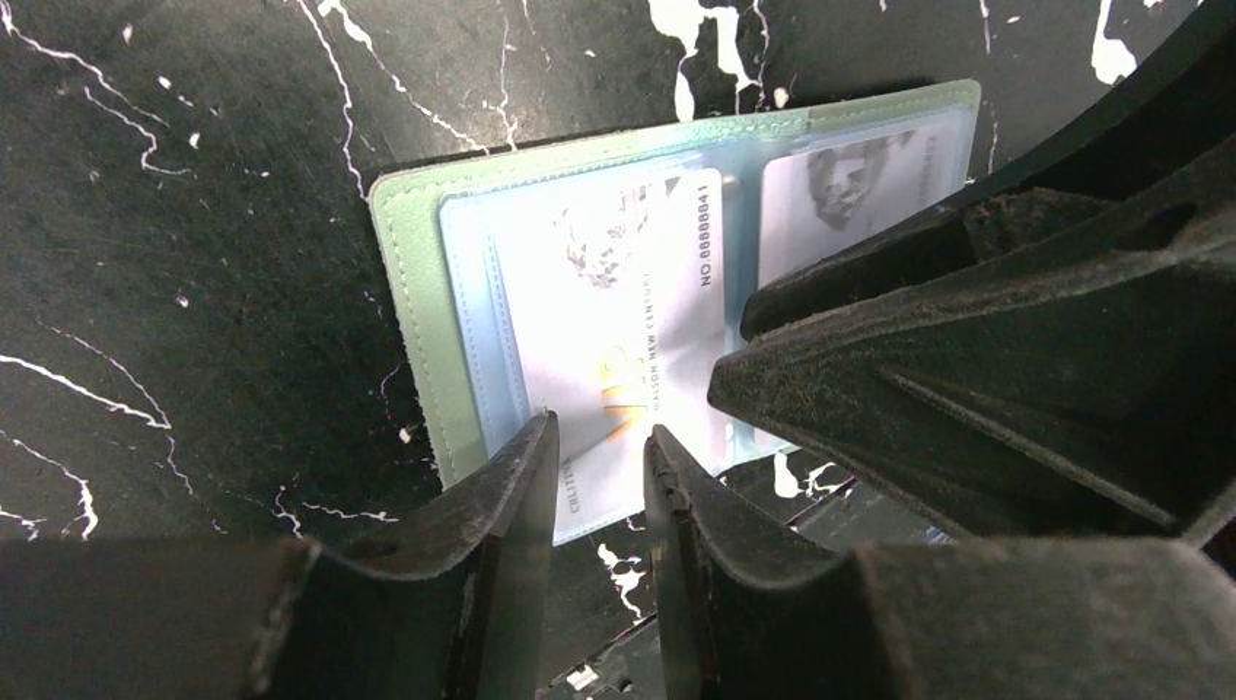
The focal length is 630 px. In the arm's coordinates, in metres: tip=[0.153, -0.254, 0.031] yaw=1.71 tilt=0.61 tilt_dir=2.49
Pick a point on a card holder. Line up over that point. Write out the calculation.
Card holder: at (411, 293)
Going straight down, the gripper lands at: (579, 411)
Offset right in the picture ≈ -0.035 m
Offset up in the picture ≈ 0.035 m
Picture right, in the arm's axes = (cos(yaw), sin(yaw)) = (cos(1.71), sin(1.71)) = (-0.139, 0.990)
Picture up, in the arm's axes = (-sin(yaw), cos(yaw)) = (-0.990, -0.139)
Move = offset right × picture right + offset up × picture up = -0.035 × (-0.139, 0.990) + 0.035 × (-0.990, -0.139) = (-0.030, -0.040) m
New position = tip + move = (0.153, -0.254) + (-0.030, -0.040) = (0.123, -0.294) m
Length of the move = √((-0.030)² + (-0.040)²) = 0.050 m
Lined up to begin with (within 0.02 m)? 0.050 ≥ 0.02, so no
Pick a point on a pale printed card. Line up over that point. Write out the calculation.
Pale printed card: at (626, 314)
Going straight down, the gripper lands at: (579, 411)
Offset right in the picture ≈ 0.012 m
Offset up in the picture ≈ 0.024 m
Picture right, in the arm's axes = (cos(yaw), sin(yaw)) = (cos(1.71), sin(1.71)) = (-0.139, 0.990)
Picture up, in the arm's axes = (-sin(yaw), cos(yaw)) = (-0.990, -0.139)
Move = offset right × picture right + offset up × picture up = 0.012 × (-0.139, 0.990) + 0.024 × (-0.990, -0.139) = (-0.025, 0.009) m
New position = tip + move = (0.153, -0.254) + (-0.025, 0.009) = (0.128, -0.245) m
Length of the move = √((-0.025)² + 0.009²) = 0.027 m
Lined up to begin with (within 0.02 m)? 0.027 ≥ 0.02, so no
